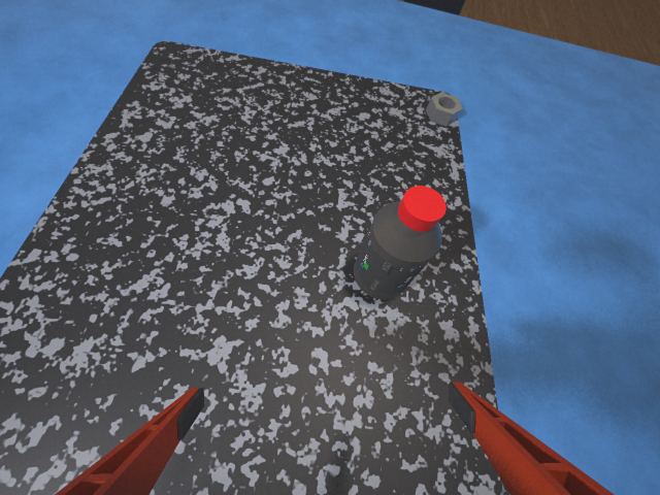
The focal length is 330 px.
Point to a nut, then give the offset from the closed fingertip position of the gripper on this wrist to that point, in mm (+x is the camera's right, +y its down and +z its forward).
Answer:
(440,112), offset (148, -239, 296)

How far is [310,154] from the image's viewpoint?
391 mm

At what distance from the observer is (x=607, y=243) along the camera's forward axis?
15.02 inches

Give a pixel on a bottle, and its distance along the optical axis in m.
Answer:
[400,242], 0.236 m

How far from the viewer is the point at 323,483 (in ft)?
0.78

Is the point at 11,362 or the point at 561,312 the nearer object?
the point at 11,362

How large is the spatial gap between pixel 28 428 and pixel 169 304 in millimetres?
119

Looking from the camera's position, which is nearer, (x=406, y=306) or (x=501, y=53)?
(x=406, y=306)

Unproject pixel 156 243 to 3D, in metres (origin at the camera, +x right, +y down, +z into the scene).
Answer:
(-0.164, -0.003, 0.310)

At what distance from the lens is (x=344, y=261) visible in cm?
32.6

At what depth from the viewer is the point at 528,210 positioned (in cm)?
39.1

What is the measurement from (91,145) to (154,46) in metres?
0.19

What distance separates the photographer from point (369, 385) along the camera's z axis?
0.27 metres

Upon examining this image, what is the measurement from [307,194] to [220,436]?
0.24 m

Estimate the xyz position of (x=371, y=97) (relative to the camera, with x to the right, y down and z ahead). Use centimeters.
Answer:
(5.8, -20.9, 45.7)

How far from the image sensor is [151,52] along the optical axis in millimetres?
444

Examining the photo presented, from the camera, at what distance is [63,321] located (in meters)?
0.27

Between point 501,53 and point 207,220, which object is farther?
point 501,53

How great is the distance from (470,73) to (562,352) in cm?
42.7
